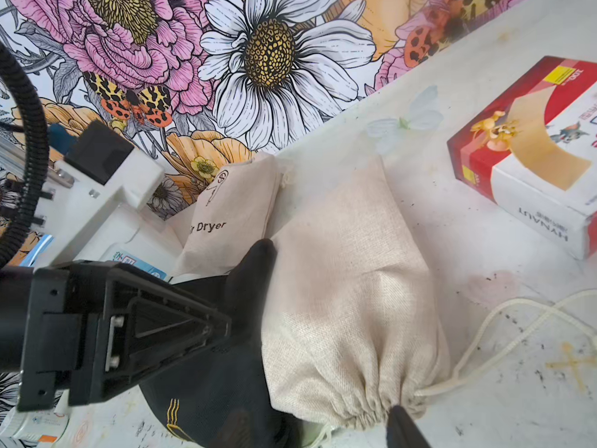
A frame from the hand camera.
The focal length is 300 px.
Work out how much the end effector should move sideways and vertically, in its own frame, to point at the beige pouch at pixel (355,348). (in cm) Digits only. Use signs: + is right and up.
(2.4, -4.4)
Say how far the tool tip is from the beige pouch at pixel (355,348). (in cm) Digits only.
9.1
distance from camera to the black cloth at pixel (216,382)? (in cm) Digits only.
24.8
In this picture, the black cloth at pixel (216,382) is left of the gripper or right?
left
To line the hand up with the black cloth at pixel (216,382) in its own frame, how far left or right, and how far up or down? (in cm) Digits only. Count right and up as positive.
(-8.2, -11.4)
